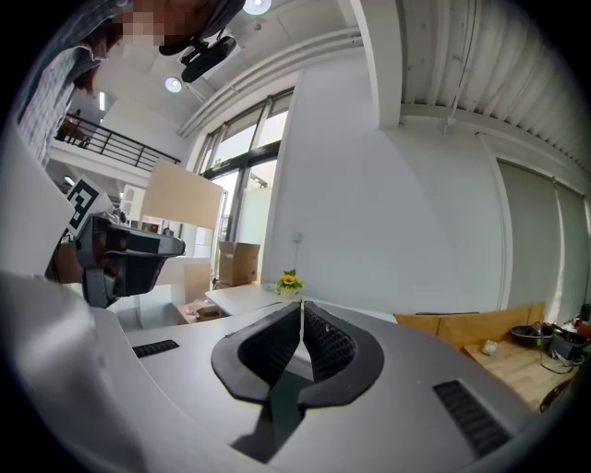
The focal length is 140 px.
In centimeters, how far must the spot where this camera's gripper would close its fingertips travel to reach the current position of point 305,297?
106.6

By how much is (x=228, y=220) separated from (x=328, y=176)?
1.792 m

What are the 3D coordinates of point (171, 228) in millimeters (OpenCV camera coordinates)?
(-3544, -203, 2996)

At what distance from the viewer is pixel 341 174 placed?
1194mm

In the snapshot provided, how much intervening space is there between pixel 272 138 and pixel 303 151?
1.258 m

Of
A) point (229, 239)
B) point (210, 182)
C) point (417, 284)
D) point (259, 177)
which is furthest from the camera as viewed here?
point (259, 177)

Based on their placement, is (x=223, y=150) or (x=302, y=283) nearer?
(x=302, y=283)

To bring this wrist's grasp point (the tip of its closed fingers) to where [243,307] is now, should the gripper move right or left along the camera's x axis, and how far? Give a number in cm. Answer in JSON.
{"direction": "left", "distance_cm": 33.1}

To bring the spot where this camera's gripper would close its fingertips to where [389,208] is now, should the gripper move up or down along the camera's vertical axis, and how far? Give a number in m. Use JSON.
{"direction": "up", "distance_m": 0.273}

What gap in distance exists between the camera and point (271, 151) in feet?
6.594

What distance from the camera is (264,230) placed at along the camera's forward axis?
1.919 meters

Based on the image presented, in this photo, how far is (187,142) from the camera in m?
3.838

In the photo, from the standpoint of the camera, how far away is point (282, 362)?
7.9 centimetres

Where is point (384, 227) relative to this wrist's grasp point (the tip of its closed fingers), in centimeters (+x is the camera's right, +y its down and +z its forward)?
(65.6, -11.8, 88.1)

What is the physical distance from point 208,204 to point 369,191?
199.4cm

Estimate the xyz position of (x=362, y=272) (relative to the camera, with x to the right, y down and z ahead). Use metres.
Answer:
(0.479, 0.281, 1.017)

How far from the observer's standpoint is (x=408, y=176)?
0.934m

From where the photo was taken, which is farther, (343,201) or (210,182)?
(210,182)

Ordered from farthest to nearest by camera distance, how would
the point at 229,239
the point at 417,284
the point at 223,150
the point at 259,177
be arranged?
the point at 223,150 > the point at 259,177 > the point at 229,239 > the point at 417,284

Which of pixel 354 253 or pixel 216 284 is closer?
pixel 354 253

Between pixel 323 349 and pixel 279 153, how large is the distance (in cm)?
185.7

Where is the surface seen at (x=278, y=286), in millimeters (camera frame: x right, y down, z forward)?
(-169, 381, 1001)

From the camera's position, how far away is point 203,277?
166.8 centimetres

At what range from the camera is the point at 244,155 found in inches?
90.60

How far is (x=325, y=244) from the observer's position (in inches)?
46.66

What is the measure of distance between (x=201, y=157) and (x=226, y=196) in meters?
2.736

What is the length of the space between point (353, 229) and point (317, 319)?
1095 mm
